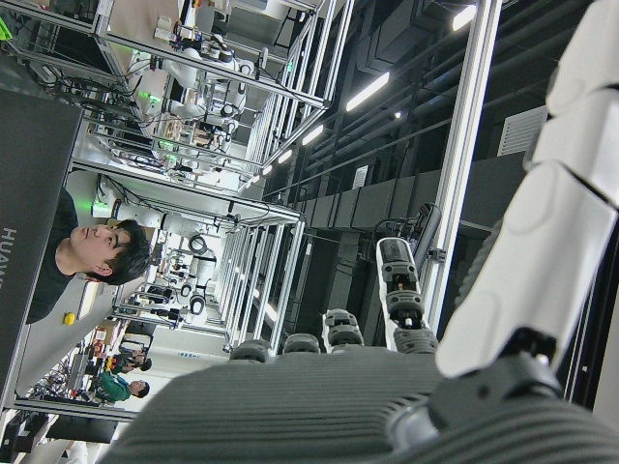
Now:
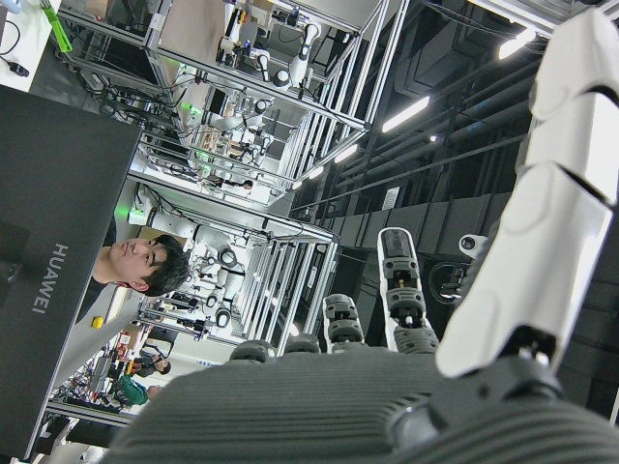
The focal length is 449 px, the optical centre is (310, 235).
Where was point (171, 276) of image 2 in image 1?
[135, 258]
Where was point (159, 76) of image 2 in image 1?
[111, 64]
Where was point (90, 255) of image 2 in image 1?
[39, 238]
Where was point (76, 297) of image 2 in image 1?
[29, 281]
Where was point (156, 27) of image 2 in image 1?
[103, 13]
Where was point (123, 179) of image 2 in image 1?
[67, 160]
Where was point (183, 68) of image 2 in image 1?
[136, 54]
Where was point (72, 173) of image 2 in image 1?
[14, 157]
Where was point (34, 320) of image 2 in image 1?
out of view
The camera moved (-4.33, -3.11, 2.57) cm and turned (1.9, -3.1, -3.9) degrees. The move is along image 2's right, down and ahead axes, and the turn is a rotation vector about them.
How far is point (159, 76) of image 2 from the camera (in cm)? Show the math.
Same point in image 1: (111, 64)
Lens distortion: small
With the camera's turn undone = (111, 64) rotated by (-1.9, 3.1, 3.9) degrees = (153, 72)
Parallax in x = 153 − 159 = -6 px, too small to triangulate
Depth ≈ 255.6 cm
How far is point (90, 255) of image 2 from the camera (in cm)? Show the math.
Same point in image 1: (39, 238)
Lens distortion: small
With the camera's turn undone = (39, 238) rotated by (-1.9, 3.1, 3.9) degrees = (71, 235)
Parallax in y = 235 − 255 = -20 px
Pixels from centre = 235 − 235 = 0 px
Depth = (focal length × move down − pixels from centre × move ahead) ÷ parallax = (449 × (-3.11) − 0 × 2.57) ÷ (-20) = (-1396.39 − 0) ÷ (-20) = -1396.39 ÷ (-20) = 69.8 cm
